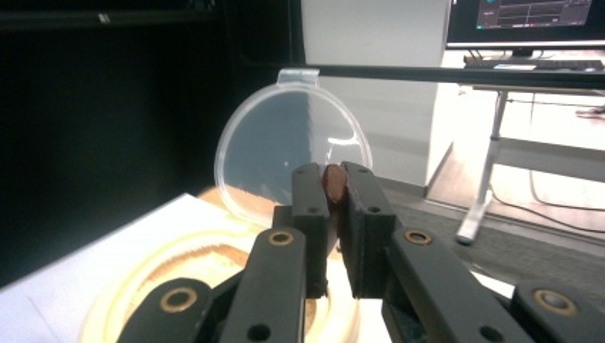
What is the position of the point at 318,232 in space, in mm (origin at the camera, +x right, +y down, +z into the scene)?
(4, 16, 79)

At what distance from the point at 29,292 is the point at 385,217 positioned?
1.887ft

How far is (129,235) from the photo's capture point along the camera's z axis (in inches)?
21.67

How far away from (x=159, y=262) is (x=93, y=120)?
1002mm

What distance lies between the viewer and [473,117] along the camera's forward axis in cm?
238.4

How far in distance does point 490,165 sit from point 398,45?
31.26 inches

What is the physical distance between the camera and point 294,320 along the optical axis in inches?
1.94

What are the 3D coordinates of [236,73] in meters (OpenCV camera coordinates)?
(-0.304, -0.449, 1.431)

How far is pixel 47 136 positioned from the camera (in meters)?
0.954

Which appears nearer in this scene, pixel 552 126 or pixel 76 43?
pixel 76 43

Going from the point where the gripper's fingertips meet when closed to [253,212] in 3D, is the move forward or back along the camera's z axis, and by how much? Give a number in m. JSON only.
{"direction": "forward", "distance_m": 0.185}

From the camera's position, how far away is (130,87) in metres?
1.118

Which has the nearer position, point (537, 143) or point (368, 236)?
point (368, 236)

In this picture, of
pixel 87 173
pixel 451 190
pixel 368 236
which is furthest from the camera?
pixel 451 190

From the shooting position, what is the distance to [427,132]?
1622 millimetres

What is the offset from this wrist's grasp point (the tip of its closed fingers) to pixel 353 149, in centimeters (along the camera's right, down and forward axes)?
(3.0, -2.3, 12.5)

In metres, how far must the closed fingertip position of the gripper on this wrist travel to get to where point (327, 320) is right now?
0.130

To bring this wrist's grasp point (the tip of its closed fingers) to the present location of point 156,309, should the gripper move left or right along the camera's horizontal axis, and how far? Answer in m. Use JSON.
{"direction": "left", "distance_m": 0.034}

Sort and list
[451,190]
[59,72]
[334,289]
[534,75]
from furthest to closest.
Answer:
[451,190] > [59,72] > [534,75] > [334,289]

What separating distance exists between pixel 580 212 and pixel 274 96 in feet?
6.409

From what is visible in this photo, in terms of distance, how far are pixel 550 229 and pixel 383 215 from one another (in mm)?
1834

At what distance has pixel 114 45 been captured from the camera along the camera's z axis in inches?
41.00

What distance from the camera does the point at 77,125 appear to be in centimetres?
101.0

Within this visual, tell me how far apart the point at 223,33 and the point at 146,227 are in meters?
1.080

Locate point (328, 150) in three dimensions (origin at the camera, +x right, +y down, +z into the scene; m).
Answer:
(0.022, -0.016, 0.252)

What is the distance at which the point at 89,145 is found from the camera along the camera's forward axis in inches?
41.49

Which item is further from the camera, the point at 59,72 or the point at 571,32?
the point at 571,32
